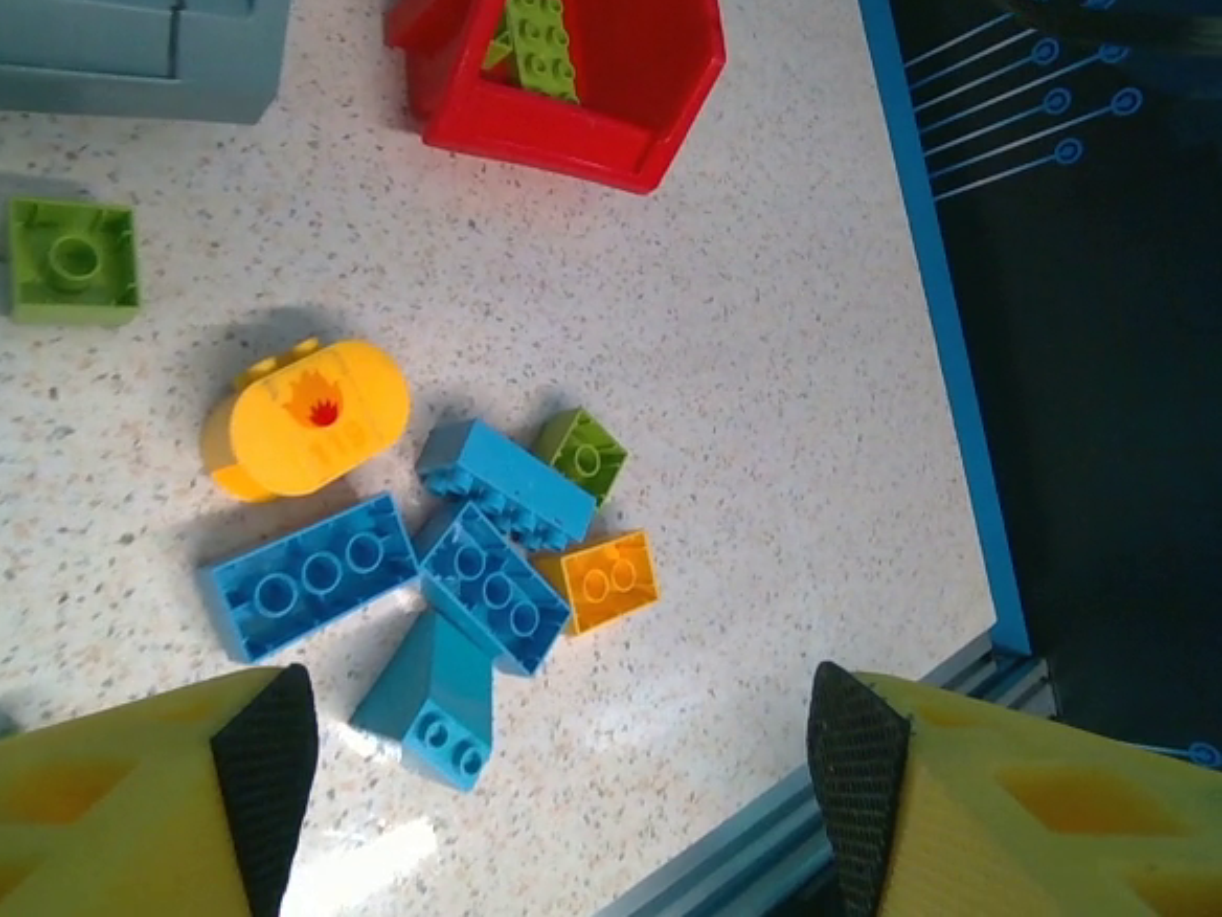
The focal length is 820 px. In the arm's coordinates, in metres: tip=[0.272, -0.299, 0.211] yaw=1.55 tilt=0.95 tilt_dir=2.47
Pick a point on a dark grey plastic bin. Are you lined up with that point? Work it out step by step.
Dark grey plastic bin: pixel (95, 61)
Spot straight below the gripper: (136, 644)
Gap right in the picture ≈ -0.039 m
Gap up in the picture ≈ 0.153 m
Picture right, in the arm's axes = (cos(yaw), sin(yaw)) = (cos(1.55), sin(1.55)) = (0.021, 1.000)
Picture up, in the arm's axes = (-sin(yaw), cos(yaw)) = (-1.000, 0.021)
Move = gap right × picture right + gap up × picture up = -0.039 × (0.021, 1.000) + 0.153 × (-1.000, 0.021) = (-0.154, -0.036) m
Target = tip + move = (0.272, -0.299) + (-0.154, -0.036) = (0.118, -0.335) m
Length of the move = √((-0.154)² + (-0.036)²) = 0.158 m
Lined up (within 0.02 m)? 0.158 ≥ 0.02, so no
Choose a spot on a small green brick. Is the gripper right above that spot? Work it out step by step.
Small green brick: pixel (582, 453)
Spot straight below the gripper: (136, 644)
Gap right in the picture ≈ 0.158 m
Gap up in the picture ≈ 0.074 m
Picture right, in the arm's axes = (cos(yaw), sin(yaw)) = (cos(1.55), sin(1.55)) = (0.021, 1.000)
Picture up, in the arm's axes = (-sin(yaw), cos(yaw)) = (-1.000, 0.021)
Move = gap right × picture right + gap up × picture up = 0.158 × (0.021, 1.000) + 0.074 × (-1.000, 0.021) = (-0.071, 0.160) m
Target = tip + move = (0.272, -0.299) + (-0.071, 0.160) = (0.201, -0.139) m
Length of the move = √((-0.071)² + 0.160²) = 0.175 m
Lined up (within 0.02 m)? 0.175 ≥ 0.02, so no
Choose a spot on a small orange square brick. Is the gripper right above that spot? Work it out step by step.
Small orange square brick: pixel (609, 580)
Spot straight below the gripper: (136, 644)
Gap right in the picture ≈ 0.173 m
Gap up in the picture ≈ 0.023 m
Picture right, in the arm's axes = (cos(yaw), sin(yaw)) = (cos(1.55), sin(1.55)) = (0.021, 1.000)
Picture up, in the arm's axes = (-sin(yaw), cos(yaw)) = (-1.000, 0.021)
Move = gap right × picture right + gap up × picture up = 0.173 × (0.021, 1.000) + 0.023 × (-1.000, 0.021) = (-0.019, 0.173) m
Target = tip + move = (0.272, -0.299) + (-0.019, 0.173) = (0.253, -0.126) m
Length of the move = √((-0.019)² + 0.173²) = 0.174 m
Lined up (within 0.02 m)? 0.174 ≥ 0.02, so no
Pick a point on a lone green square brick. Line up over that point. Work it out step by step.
Lone green square brick: pixel (70, 258)
Spot straight below the gripper: (136, 644)
Gap right in the picture ≈ -0.034 m
Gap up in the picture ≈ 0.108 m
Picture right, in the arm's axes = (cos(yaw), sin(yaw)) = (cos(1.55), sin(1.55)) = (0.021, 1.000)
Picture up, in the arm's axes = (-sin(yaw), cos(yaw)) = (-1.000, 0.021)
Move = gap right × picture right + gap up × picture up = -0.034 × (0.021, 1.000) + 0.108 × (-1.000, 0.021) = (-0.109, -0.032) m
Target = tip + move = (0.272, -0.299) + (-0.109, -0.032) = (0.163, -0.331) m
Length of the move = √((-0.109)² + (-0.032)²) = 0.114 m
Already lined up (within 0.02 m)? 0.114 ≥ 0.02, so no
